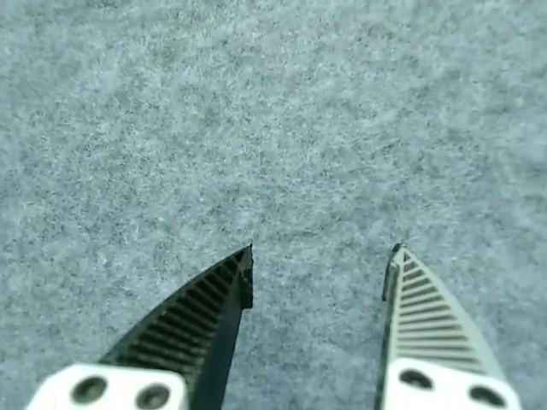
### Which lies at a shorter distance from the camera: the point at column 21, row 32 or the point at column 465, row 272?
The point at column 465, row 272.

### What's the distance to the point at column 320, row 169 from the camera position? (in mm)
138 mm.

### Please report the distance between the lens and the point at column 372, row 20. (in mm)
138 mm.

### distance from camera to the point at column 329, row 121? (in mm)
139 mm.

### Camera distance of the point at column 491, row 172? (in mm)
128 mm.

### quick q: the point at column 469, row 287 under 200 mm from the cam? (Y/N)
Y.

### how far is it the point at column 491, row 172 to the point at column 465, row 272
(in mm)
34 mm.

